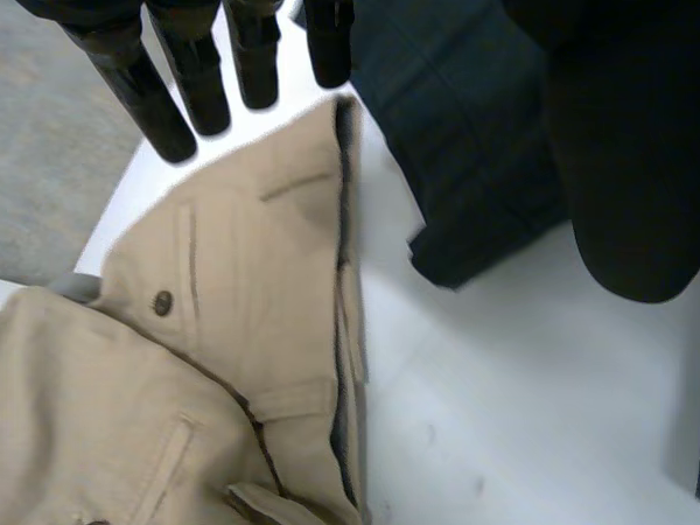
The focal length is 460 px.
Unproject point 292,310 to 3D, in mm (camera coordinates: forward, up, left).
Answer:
(220, -23, 28)

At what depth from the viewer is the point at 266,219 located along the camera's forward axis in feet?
0.817

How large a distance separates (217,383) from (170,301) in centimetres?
7.3

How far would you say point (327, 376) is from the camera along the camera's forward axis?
196 mm

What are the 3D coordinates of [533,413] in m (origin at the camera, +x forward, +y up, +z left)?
(0.147, -0.048, -0.059)

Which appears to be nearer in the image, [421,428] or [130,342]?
[421,428]

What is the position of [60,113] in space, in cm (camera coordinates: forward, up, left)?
(54.0, 17.9, 34.9)

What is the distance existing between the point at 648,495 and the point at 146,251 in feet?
0.904

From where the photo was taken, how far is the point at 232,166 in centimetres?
27.7

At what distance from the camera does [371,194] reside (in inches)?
8.74

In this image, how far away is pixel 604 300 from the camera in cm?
14.4

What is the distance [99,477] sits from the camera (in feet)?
0.676

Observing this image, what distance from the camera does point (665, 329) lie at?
0.434 feet

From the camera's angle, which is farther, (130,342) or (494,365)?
(130,342)

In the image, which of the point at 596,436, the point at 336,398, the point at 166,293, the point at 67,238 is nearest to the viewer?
the point at 596,436

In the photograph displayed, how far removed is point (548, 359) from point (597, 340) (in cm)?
1.6

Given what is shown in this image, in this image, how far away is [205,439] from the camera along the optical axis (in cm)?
18.8

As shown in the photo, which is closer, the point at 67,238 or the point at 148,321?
the point at 148,321

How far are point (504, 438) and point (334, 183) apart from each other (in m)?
0.141

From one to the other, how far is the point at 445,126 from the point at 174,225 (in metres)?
0.176

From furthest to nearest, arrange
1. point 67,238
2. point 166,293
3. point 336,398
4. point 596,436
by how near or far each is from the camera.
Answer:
point 67,238 → point 166,293 → point 336,398 → point 596,436

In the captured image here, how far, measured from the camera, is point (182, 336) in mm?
256

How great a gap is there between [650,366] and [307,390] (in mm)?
127
